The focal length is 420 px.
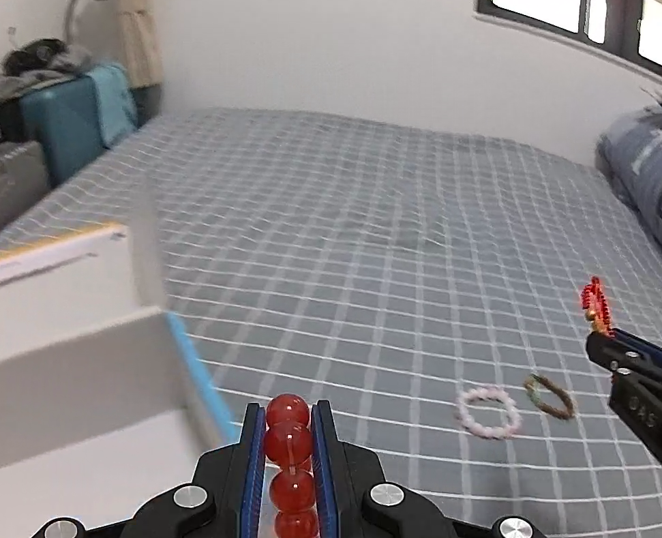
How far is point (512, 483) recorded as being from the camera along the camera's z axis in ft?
1.067

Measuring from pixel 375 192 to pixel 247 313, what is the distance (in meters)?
0.490

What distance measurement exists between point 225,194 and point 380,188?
33.7 cm

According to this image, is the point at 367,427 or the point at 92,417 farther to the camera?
the point at 367,427

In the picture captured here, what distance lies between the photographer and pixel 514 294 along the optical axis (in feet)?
2.029

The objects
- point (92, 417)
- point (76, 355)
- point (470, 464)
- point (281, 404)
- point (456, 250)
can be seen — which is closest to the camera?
point (281, 404)

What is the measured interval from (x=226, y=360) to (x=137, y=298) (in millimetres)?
164

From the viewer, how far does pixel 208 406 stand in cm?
24.6

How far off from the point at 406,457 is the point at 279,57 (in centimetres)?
115.8

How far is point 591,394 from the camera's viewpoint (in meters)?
0.429

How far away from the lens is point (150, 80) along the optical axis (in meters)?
1.117

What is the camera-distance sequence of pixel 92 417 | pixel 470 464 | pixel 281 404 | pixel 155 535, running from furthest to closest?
1. pixel 470 464
2. pixel 92 417
3. pixel 281 404
4. pixel 155 535

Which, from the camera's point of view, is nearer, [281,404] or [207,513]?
[207,513]

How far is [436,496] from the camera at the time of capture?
31.3cm

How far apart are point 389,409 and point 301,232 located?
395 millimetres

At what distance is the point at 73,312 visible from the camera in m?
0.455

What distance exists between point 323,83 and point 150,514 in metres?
1.269

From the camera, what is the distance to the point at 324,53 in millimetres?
1129

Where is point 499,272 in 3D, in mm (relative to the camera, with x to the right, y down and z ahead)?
(285, 0, 672)

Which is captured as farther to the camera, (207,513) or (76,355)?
(76,355)

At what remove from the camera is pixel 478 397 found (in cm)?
41.6

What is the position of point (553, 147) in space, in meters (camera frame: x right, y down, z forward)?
(0.705, -0.397, 1.158)

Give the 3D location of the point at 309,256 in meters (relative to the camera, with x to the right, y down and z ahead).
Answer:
(-0.033, -0.020, 0.654)
